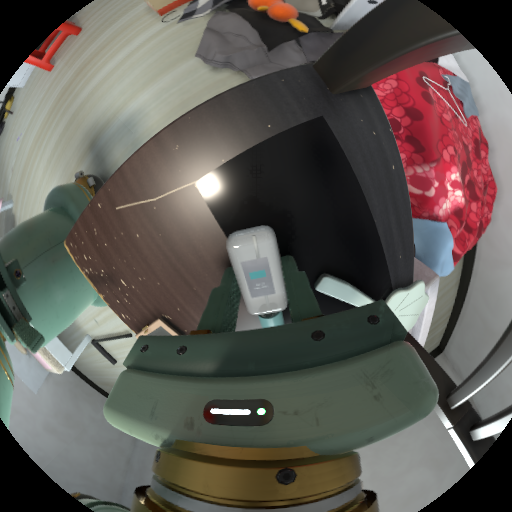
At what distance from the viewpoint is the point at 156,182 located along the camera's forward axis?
12.2cm

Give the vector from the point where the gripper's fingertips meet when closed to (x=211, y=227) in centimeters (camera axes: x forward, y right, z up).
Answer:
(-1.3, -3.9, 3.5)

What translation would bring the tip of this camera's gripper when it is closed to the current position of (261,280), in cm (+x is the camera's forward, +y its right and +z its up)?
(-2.0, 0.0, -0.5)

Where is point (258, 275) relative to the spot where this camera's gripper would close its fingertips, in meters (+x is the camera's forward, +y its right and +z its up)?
(-0.022, -0.002, -0.001)

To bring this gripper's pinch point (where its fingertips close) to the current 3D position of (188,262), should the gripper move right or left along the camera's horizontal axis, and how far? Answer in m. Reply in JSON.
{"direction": "left", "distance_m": 0.063}

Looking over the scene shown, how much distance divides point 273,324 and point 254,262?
64 millimetres

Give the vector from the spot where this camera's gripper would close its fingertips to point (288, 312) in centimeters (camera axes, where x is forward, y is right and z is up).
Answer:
(2.3, 2.9, -4.3)

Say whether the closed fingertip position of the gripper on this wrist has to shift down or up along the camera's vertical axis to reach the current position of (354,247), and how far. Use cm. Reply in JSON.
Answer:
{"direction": "up", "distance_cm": 2.1}

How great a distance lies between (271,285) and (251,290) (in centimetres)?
1.6

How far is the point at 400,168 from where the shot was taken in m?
0.113

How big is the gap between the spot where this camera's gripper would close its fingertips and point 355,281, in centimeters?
9.5

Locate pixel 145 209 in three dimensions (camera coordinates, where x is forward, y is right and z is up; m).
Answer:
(0.131, -0.093, 0.039)

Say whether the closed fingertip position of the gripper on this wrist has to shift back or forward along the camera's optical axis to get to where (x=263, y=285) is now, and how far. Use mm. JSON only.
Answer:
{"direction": "back", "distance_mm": 19}

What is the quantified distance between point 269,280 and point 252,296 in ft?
0.063

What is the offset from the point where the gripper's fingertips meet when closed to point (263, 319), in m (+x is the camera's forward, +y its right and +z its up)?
(-0.001, 0.003, -0.042)

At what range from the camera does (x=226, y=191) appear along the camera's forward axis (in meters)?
0.127

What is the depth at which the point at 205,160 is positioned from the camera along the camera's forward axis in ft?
0.384

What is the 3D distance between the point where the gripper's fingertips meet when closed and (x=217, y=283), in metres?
0.041

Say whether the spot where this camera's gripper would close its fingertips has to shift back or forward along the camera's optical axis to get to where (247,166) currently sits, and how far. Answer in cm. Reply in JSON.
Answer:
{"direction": "back", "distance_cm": 3.3}

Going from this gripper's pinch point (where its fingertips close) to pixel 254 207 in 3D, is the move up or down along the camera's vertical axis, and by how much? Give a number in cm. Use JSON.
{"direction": "up", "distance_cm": 4.9}
